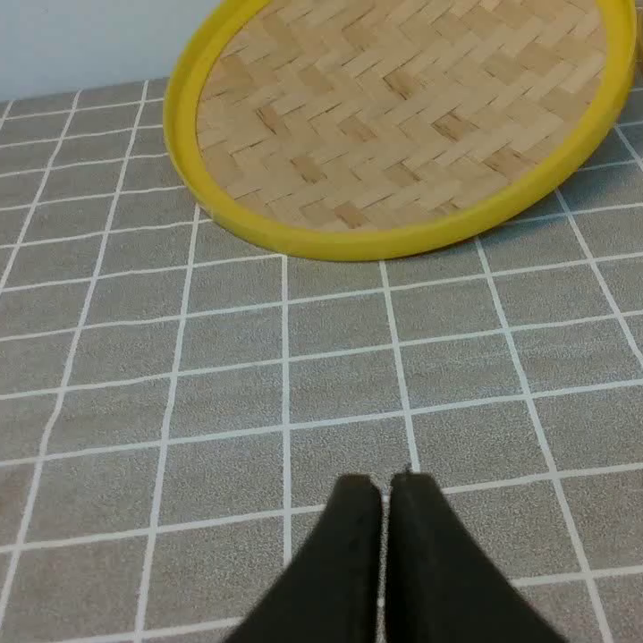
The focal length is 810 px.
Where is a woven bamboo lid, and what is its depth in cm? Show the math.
Position in the image: (388, 108)
Opposite edges: (194, 122), (579, 122)
Size in the image = 579 - 194 = 385 px
True size ≈ 21.8 cm
Depth = focal length * true size / size in the image = 810 * 21.8 / 385 = 45.9 cm
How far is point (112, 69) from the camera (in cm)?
57.8
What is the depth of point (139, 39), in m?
0.566
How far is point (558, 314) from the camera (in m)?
0.346
